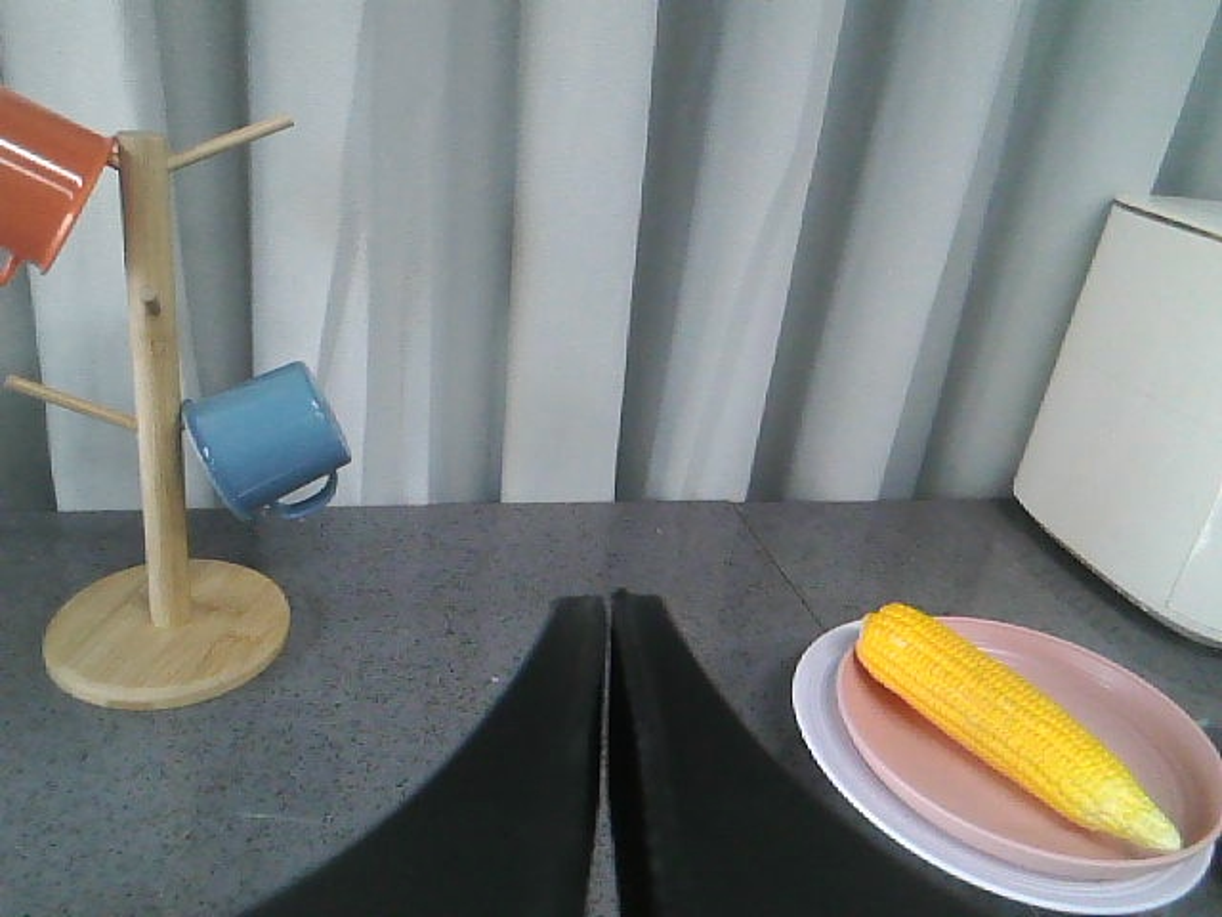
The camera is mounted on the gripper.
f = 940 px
From the camera's viewpoint, the farther of the corn cob @ x=951, y=682 and the cream appliance @ x=1121, y=459 is the cream appliance.
From the image, the width of the corn cob @ x=951, y=682 is estimated at 48 millimeters.
To grasp the cup @ x=270, y=438, the gripper must open about 70 millimeters.
The pink plate @ x=940, y=778 lies at a distance from the corn cob @ x=951, y=682 of about 50 millimeters.
The distance separating the cream appliance @ x=1121, y=459 and the cup @ x=270, y=438 is roughly 638 millimeters.
